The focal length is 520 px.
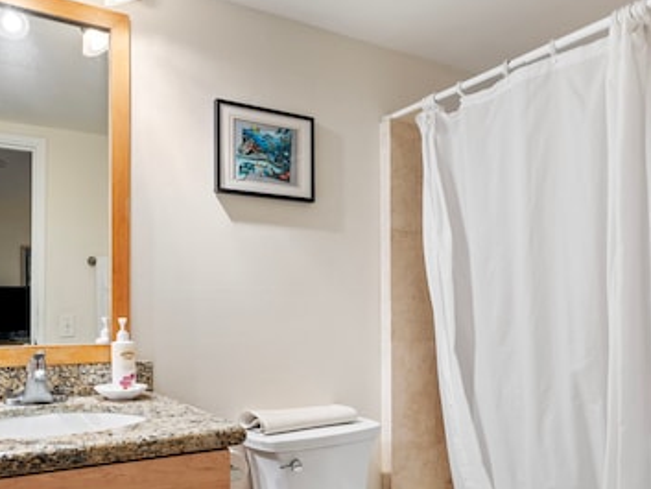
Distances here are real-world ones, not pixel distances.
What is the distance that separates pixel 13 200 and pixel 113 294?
380mm

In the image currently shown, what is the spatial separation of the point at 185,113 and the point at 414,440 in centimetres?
149

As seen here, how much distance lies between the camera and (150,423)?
1042 millimetres

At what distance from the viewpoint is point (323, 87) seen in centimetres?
203

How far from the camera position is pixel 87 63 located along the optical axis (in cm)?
151

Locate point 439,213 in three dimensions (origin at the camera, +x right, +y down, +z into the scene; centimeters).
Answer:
(39, -10, 197)

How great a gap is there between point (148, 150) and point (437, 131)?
105cm

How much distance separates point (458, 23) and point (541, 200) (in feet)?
2.58

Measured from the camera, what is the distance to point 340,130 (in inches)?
81.3

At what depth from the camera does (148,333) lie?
4.94ft

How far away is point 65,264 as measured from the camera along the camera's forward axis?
4.55ft

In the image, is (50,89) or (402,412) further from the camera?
(402,412)

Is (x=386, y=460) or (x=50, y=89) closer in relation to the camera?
(x=50, y=89)

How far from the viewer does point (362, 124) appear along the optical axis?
2.13m

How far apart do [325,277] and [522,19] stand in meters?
1.18

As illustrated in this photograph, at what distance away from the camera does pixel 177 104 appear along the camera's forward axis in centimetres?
165

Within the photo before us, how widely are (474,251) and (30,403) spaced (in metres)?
1.48

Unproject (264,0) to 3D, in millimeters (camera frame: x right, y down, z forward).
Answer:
(-223, -814, 1824)

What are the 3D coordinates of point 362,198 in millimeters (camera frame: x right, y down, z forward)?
(124, -171, 2103)

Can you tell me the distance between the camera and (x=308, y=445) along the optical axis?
1.54 metres

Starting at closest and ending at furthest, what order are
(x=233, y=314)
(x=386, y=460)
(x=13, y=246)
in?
1. (x=13, y=246)
2. (x=233, y=314)
3. (x=386, y=460)

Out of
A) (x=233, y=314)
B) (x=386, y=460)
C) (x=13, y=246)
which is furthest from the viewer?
(x=386, y=460)
